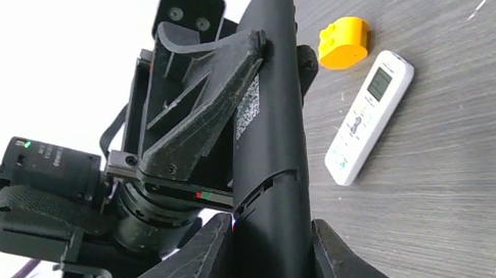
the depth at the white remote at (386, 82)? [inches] The white remote at (386, 82) sits about 16 in away.
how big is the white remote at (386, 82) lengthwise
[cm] 13 cm end to end.
